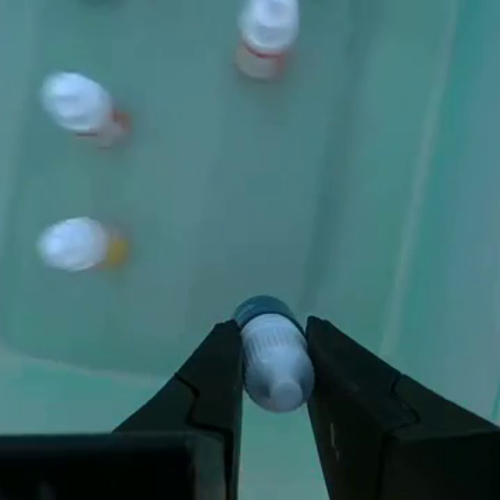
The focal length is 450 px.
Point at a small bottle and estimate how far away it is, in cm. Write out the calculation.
Location: (75, 99)
Edge pixels: (71, 131), (98, 85)
Size in the image = sqrt((98 - 71)^2 + (131 - 85)^2) = 53 px
Actual size: about 1.8 cm
Depth = focal length * actual size / size in the image = 450 * 1.8 / 53 = 15.3 cm
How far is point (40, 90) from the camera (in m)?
0.190
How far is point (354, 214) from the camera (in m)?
0.196
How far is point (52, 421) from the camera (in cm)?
19.5
